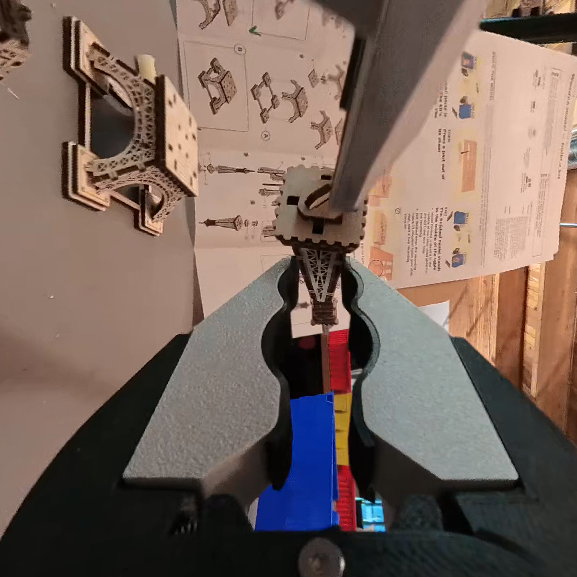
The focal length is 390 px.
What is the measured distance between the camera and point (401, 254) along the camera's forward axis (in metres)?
0.448

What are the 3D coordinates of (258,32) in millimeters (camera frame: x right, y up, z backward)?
(-23, 212, -327)

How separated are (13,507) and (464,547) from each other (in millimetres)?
162

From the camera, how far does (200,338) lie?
0.311 feet

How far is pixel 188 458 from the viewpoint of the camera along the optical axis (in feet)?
0.221

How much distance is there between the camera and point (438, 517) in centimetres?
5.5

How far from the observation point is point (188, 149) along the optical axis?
0.227 metres

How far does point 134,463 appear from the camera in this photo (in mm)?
67

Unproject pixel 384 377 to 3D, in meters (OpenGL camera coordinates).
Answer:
(0.021, -0.019, -0.081)

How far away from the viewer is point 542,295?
13.627 ft

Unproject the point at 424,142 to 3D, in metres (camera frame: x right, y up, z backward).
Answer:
(0.157, 0.166, -0.429)

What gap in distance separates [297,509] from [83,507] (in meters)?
0.378

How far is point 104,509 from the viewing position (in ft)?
0.201

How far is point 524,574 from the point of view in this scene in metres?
0.046
